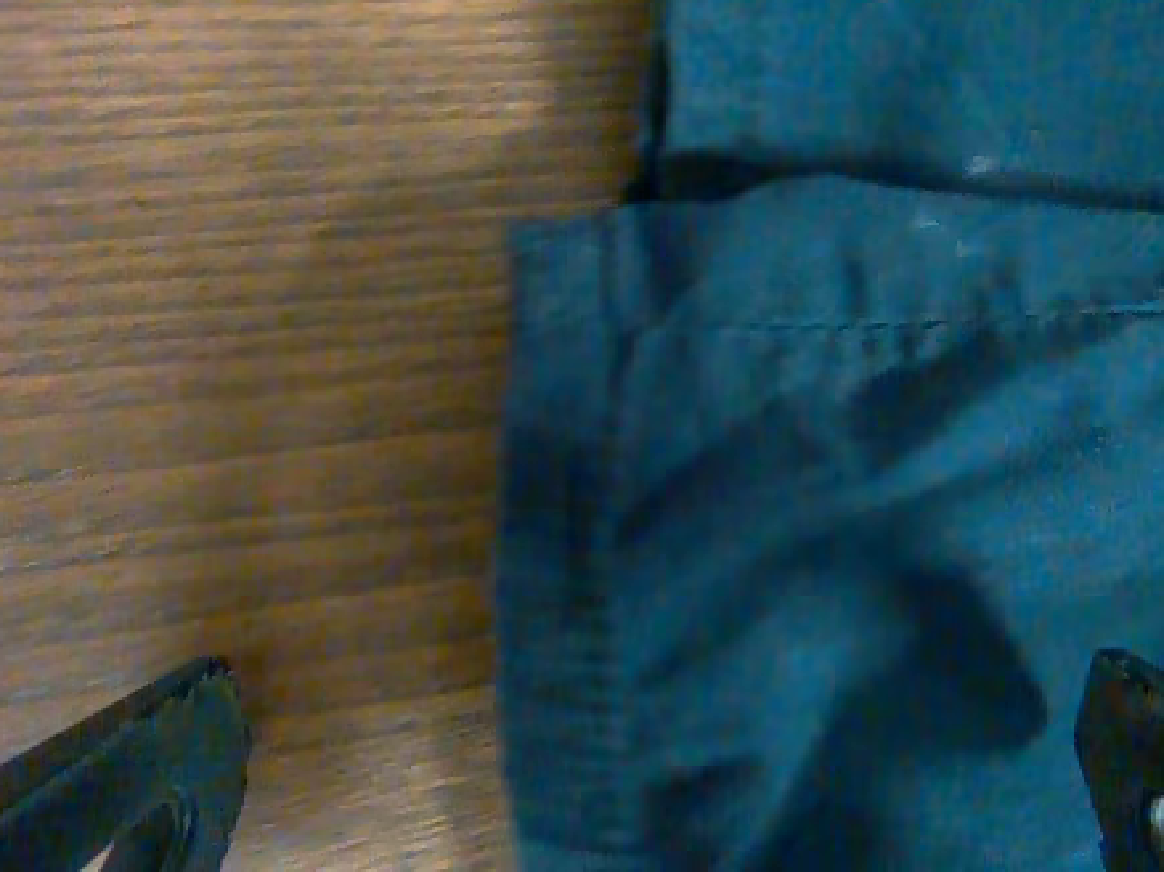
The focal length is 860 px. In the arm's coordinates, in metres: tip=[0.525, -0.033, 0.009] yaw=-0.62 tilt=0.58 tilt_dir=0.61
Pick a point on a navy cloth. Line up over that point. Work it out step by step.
Navy cloth: pixel (1003, 406)
Where the gripper would land: (633, 669)
Offset right in the image ≈ 0.052 m
Offset up in the image ≈ 0.035 m
Image right, in the arm's axes = (cos(yaw), sin(yaw)) = (cos(-0.62), sin(-0.62)) = (0.814, -0.581)
Image up, in the arm's axes = (-sin(yaw), cos(yaw)) = (0.581, 0.814)
Move = offset right * image right + offset up * image up = 0.052 * (0.814, -0.581) + 0.035 * (0.581, 0.814) = (0.063, -0.002) m
Target = tip + move = (0.525, -0.033) + (0.063, -0.002) = (0.588, -0.035) m
Distance to move = sqrt(0.063^2 + (-0.002)^2) = 0.063 m
Lined up already (within 0.02 m)? 0.063 >= 0.02, so no
